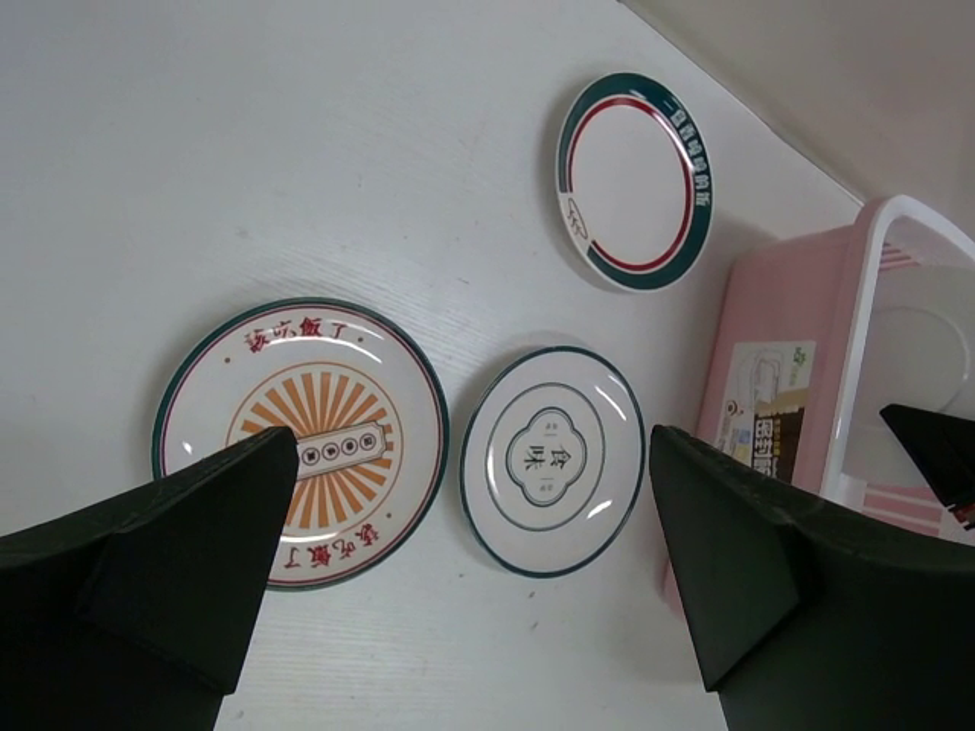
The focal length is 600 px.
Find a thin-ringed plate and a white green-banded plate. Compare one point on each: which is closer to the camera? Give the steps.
Thin-ringed plate: pixel (316, 366), depth ~ 37.4 cm
White green-banded plate: pixel (553, 457), depth ~ 47.4 cm
Depths: 37.4 < 47.4
Closer: thin-ringed plate
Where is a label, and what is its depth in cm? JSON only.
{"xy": [767, 387], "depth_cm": 49.8}
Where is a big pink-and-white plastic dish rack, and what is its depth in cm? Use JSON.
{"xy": [800, 293], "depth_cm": 49.2}
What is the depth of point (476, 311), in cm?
43.5
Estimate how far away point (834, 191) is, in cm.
66.9
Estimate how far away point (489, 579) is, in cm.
45.3
